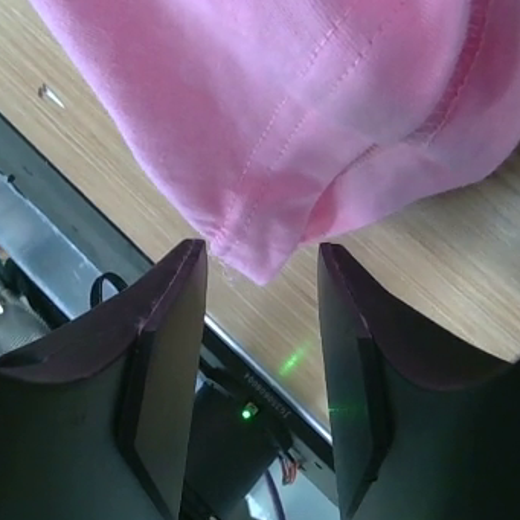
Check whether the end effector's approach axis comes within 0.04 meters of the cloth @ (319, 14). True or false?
false
